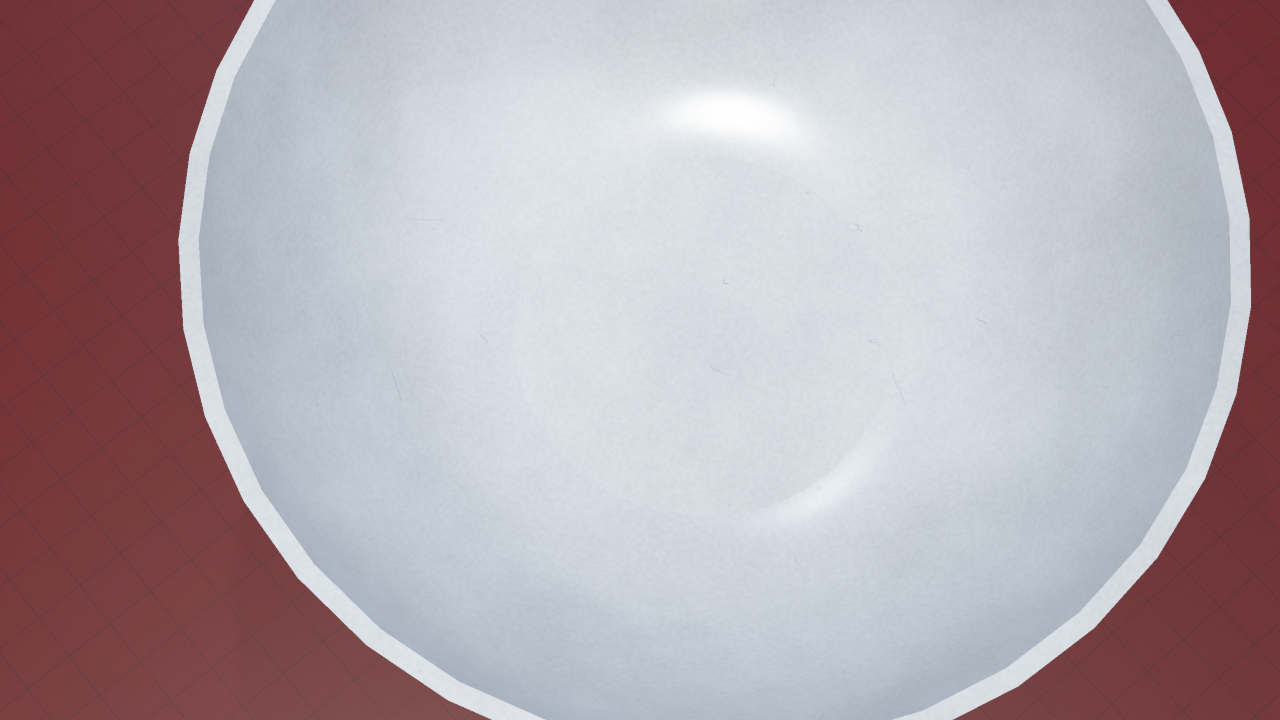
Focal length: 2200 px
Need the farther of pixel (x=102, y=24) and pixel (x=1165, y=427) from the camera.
pixel (x=102, y=24)
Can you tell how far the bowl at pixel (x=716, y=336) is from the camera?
about 38 cm
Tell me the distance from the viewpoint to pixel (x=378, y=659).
about 36 cm
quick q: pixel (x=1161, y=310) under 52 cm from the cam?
yes
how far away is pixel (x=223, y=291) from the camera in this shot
about 33 cm
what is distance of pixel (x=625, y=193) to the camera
about 38 cm
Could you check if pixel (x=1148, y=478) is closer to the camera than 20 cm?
no
